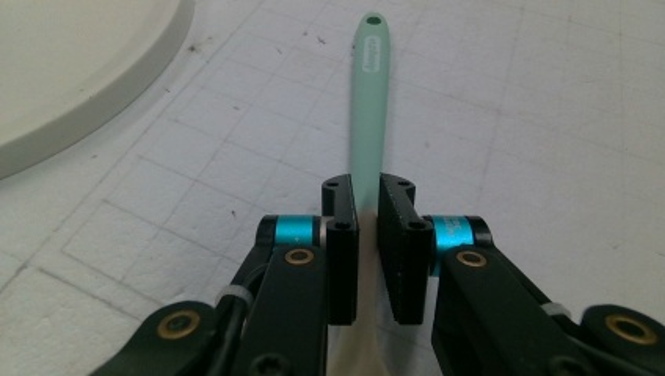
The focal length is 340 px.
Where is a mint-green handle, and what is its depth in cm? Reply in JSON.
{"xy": [372, 39], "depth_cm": 15.9}
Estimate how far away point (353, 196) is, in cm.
9.1
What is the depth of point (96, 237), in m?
0.111
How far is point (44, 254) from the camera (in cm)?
10.7
